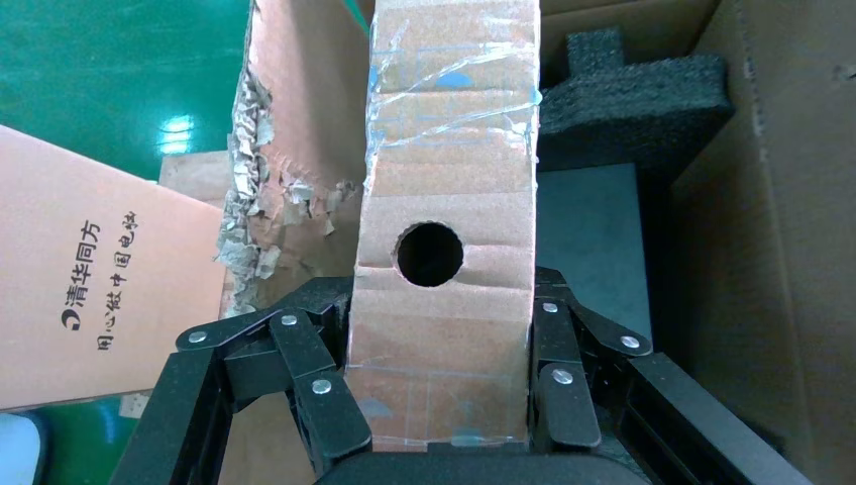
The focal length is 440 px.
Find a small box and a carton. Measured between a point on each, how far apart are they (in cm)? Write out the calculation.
Small box: at (444, 222), depth ~ 12.8 cm
Carton: at (767, 252), depth ~ 28.6 cm
Offset across the image ~ 21.9 cm
Depth offset = 28.6 - 12.8 = 15.8 cm
Straight-line distance = sqrt(offset across the image**2 + depth offset**2) = sqrt(21.9**2 + 15.8**2) = 27.0 cm
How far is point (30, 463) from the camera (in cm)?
109.8
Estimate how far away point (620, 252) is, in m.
0.40
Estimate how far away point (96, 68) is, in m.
1.44
